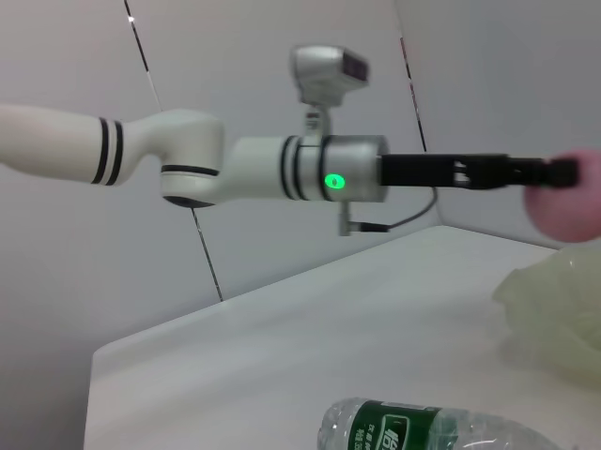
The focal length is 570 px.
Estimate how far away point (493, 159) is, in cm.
43.4
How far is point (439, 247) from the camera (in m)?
0.878
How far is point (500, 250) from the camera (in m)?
0.791
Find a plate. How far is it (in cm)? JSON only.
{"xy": [554, 306], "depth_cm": 52.6}
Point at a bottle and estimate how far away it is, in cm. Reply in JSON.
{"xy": [422, 430], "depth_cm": 34.6}
